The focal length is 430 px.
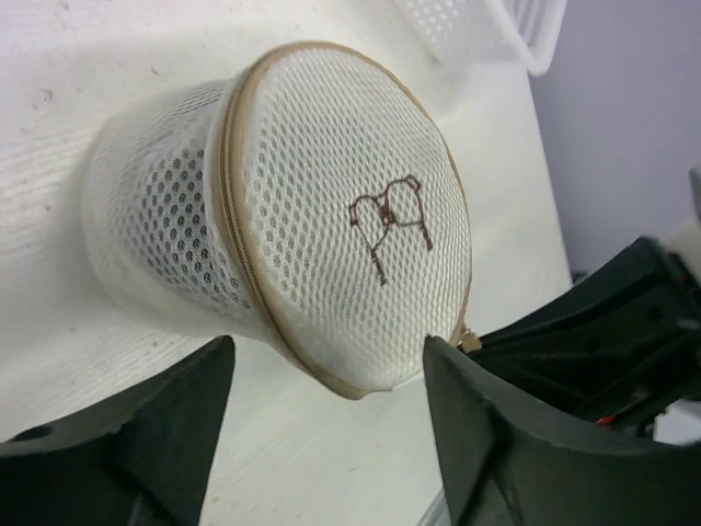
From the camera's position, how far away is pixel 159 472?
8.3 centimetres

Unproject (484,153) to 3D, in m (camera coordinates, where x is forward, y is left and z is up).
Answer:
(0.509, -0.152, 0.135)

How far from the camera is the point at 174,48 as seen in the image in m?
0.257

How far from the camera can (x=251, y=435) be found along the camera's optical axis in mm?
293

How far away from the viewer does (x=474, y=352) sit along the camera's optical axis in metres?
0.247

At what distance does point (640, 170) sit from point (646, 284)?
51.1cm

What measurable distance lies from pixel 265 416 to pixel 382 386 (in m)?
0.150

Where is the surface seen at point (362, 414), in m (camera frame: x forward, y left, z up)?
(0.368, -0.004, -0.128)

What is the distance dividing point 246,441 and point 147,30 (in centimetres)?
26.5

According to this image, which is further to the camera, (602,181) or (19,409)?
(602,181)

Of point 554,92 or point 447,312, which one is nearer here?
point 447,312

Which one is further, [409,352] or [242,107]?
[409,352]

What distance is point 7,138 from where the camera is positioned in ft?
0.664

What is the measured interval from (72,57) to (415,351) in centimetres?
23.1

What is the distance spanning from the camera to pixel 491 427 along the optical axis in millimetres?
76

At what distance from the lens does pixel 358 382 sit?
176 millimetres

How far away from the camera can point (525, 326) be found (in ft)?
0.793
